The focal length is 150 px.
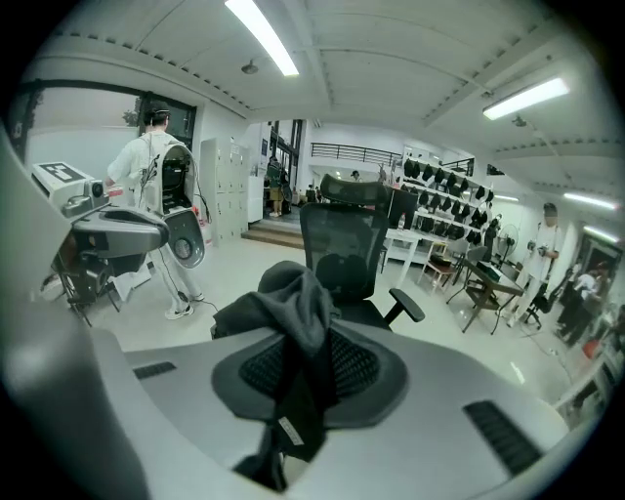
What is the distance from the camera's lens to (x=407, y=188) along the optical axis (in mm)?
2019

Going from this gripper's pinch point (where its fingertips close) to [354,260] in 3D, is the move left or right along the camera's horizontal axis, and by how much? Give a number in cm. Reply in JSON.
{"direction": "right", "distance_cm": 25.6}

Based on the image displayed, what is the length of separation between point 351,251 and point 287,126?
5101mm

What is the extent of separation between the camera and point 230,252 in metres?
2.270

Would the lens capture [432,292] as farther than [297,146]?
No

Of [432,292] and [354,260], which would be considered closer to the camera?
[354,260]

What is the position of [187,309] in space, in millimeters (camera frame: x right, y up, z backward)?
(-1114, -550, -1027)

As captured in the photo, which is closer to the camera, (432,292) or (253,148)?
(432,292)

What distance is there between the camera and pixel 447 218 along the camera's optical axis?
6.723 feet

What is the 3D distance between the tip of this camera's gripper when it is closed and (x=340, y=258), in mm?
737

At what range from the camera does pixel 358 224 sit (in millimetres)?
811

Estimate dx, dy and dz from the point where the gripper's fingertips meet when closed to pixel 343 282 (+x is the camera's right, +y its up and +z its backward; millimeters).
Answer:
(191, -153, -736)

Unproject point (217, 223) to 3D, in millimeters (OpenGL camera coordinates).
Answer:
(-1615, 418, -2253)

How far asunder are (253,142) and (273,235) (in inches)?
97.87

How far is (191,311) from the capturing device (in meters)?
1.055

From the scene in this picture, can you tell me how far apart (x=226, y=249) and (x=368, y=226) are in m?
2.376

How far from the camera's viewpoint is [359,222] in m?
0.810

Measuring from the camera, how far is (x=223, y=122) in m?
2.056

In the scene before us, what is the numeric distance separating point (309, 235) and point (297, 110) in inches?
121.73

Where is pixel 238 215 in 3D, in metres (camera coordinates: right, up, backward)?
(-1.466, 0.647, -2.747)

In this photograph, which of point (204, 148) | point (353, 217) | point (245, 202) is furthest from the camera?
point (245, 202)

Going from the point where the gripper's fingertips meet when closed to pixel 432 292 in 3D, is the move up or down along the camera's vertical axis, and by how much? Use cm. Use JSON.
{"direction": "down", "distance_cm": 57.4}

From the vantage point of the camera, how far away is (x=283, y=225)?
11.038 ft

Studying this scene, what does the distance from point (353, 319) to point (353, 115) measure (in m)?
3.395

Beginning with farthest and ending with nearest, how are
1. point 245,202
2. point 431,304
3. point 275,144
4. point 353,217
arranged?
point 275,144 → point 245,202 → point 431,304 → point 353,217

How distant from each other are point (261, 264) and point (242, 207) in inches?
57.92

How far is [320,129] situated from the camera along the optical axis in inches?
156.26
